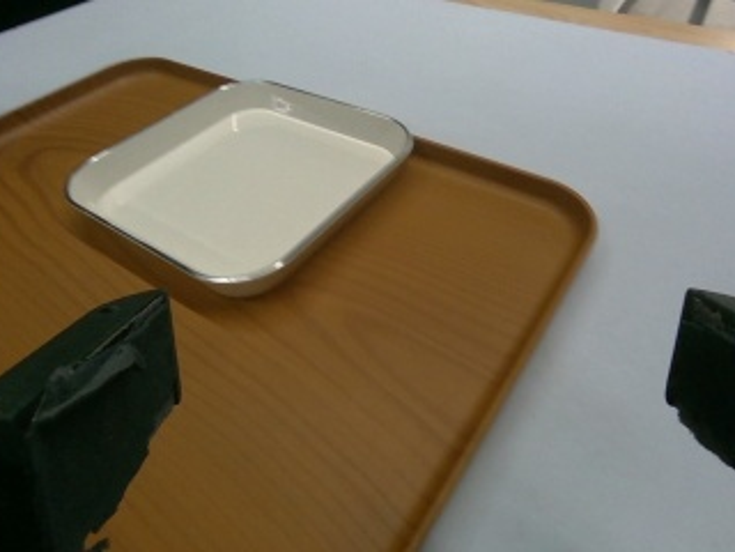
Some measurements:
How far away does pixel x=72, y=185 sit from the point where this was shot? about 269 mm
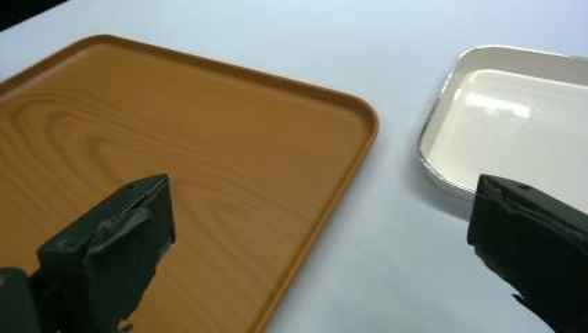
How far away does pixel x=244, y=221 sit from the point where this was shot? about 183 mm
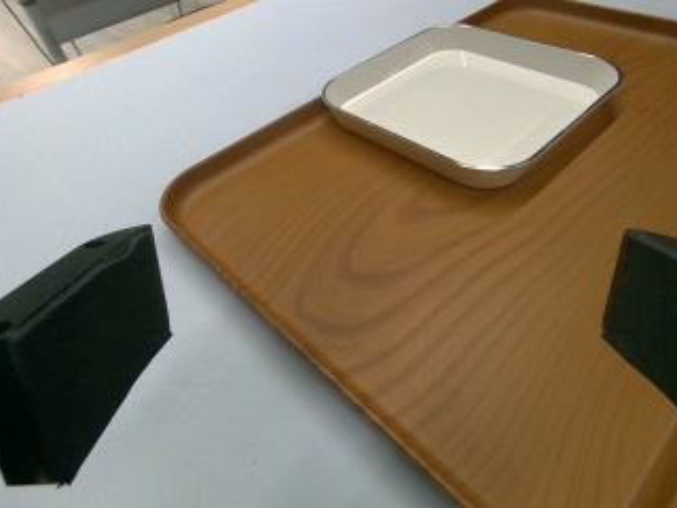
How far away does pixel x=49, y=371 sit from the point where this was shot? about 64 mm
